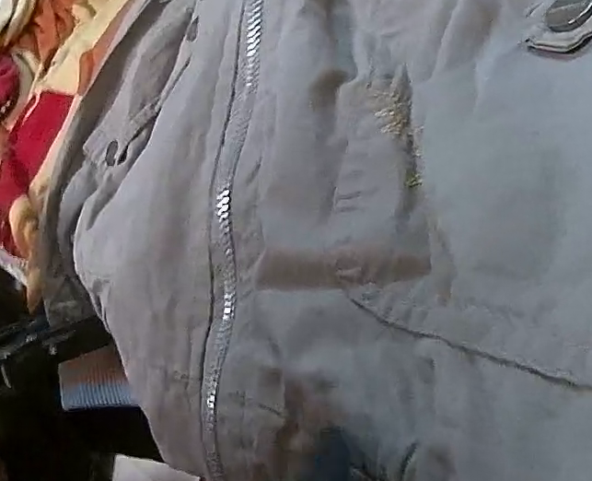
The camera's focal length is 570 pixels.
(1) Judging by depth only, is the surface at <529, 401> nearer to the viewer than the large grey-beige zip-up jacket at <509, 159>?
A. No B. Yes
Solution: B
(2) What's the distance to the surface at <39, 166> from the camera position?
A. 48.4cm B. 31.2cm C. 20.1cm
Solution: A
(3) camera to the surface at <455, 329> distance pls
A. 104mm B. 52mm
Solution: A
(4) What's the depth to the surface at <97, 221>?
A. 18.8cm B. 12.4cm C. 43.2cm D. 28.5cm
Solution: D
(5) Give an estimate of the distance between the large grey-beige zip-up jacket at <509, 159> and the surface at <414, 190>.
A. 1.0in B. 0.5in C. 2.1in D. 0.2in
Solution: A
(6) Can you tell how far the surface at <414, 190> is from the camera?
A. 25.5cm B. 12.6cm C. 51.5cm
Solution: B
